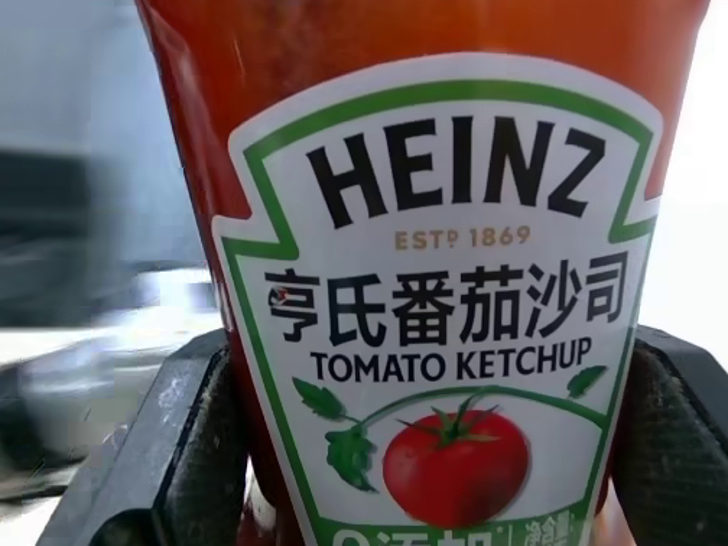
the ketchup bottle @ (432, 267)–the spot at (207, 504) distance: 1.6 inches
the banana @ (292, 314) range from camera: no banana in this image
